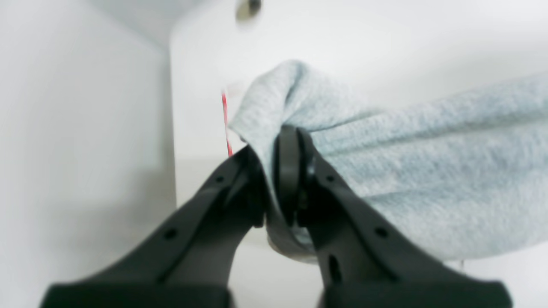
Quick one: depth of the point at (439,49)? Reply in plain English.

The distance from the camera to the point at (439,49) is 11.8 in.

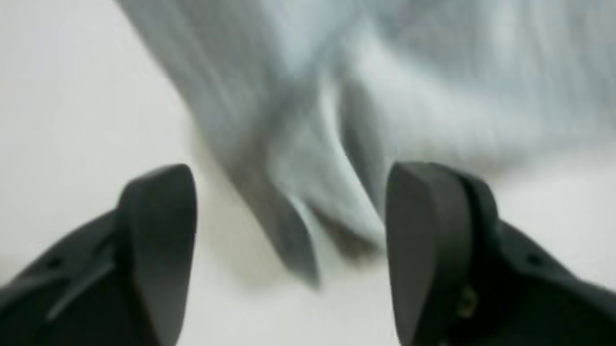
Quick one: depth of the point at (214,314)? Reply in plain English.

The distance from the camera to the point at (214,314) is 8.8 in.

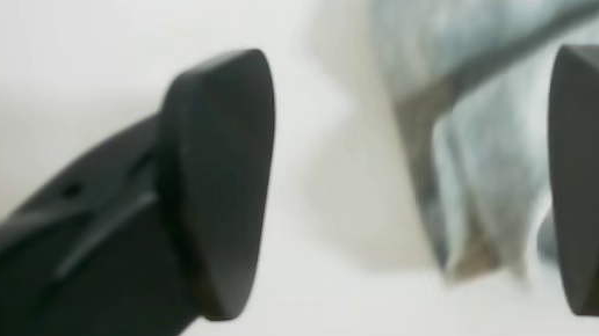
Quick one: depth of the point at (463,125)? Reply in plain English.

The distance from the camera to the point at (463,125) is 7.6 in.

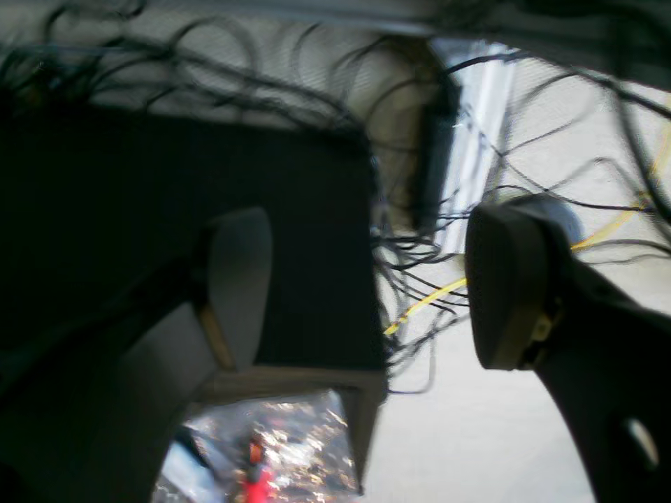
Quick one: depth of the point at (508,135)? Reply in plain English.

The distance from the camera to the point at (508,135) is 16.5 in.

